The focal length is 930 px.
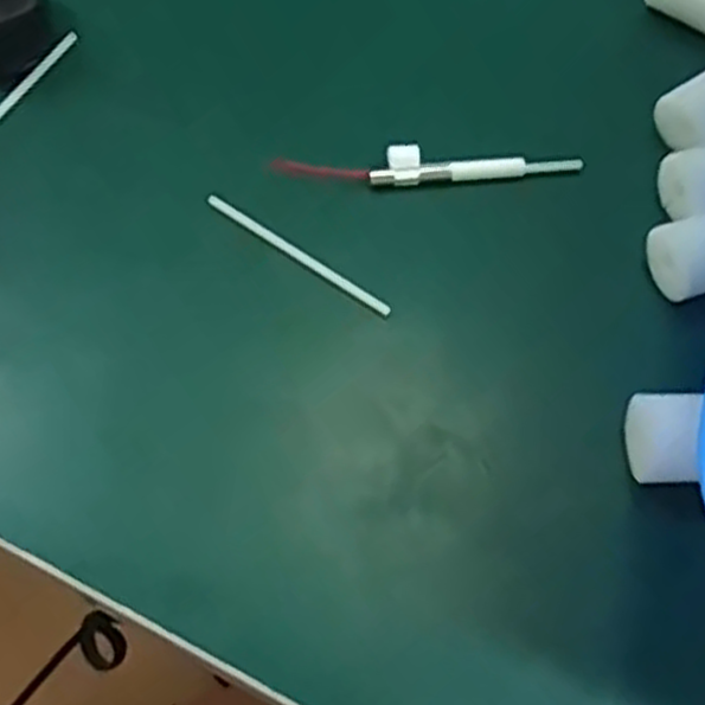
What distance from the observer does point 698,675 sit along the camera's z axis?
0.205 metres

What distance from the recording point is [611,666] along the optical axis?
223mm

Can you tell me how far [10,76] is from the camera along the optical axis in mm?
277

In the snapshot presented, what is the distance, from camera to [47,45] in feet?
0.923

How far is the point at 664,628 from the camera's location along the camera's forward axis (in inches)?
8.36

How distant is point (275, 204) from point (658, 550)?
14.0 cm

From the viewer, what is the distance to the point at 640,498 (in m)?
0.220

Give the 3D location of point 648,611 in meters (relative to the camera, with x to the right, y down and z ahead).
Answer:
(0.070, 0.061, 0.216)

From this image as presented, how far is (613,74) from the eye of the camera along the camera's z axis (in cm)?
31.7

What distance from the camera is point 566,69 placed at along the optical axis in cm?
33.2

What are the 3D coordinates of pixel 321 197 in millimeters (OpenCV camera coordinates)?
(-9, -44, 266)

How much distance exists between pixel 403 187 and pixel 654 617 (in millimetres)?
133

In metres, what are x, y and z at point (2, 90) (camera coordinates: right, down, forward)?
(-0.101, -0.076, 0.275)

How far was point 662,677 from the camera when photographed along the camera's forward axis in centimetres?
21.1
